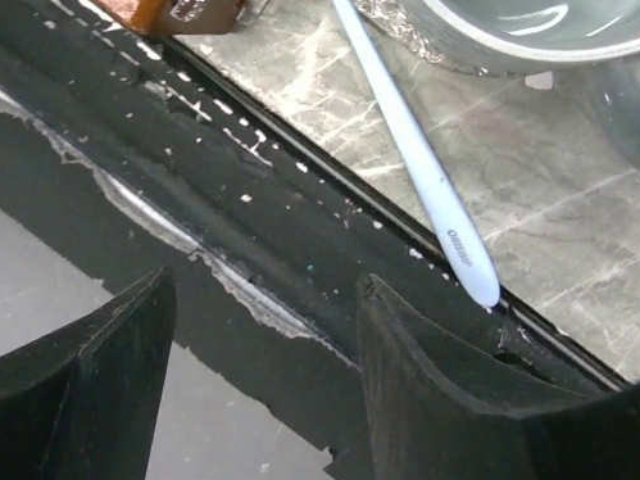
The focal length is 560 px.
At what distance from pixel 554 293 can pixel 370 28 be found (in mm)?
132

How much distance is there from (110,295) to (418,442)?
232mm

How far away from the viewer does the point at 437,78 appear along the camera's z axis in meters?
0.218

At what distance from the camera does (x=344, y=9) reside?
0.693 ft

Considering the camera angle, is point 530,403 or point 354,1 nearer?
point 530,403

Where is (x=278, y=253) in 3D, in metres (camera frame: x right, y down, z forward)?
(-0.019, 0.006, 0.255)

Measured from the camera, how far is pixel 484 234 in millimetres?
236

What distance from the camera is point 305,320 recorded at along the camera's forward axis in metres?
0.263

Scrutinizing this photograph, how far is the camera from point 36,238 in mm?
275

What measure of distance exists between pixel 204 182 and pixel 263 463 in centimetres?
15.2

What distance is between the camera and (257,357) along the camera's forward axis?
0.273 meters

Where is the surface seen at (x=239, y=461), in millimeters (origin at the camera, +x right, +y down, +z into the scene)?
(-43, 117, 299)

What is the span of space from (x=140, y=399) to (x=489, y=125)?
16.7 centimetres

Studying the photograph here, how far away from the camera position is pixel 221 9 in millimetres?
197

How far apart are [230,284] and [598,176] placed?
0.161 meters

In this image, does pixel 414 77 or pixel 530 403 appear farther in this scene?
pixel 414 77

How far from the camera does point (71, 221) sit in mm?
267

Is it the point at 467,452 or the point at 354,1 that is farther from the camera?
the point at 354,1

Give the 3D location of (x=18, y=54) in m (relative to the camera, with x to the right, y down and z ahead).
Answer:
(-0.141, -0.086, 0.246)

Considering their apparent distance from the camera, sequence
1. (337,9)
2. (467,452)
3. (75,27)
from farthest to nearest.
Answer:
(75,27), (337,9), (467,452)

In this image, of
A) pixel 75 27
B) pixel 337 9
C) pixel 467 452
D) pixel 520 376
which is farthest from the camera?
pixel 75 27

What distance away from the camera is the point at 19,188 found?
10.48 inches

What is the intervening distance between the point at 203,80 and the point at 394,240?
0.354ft
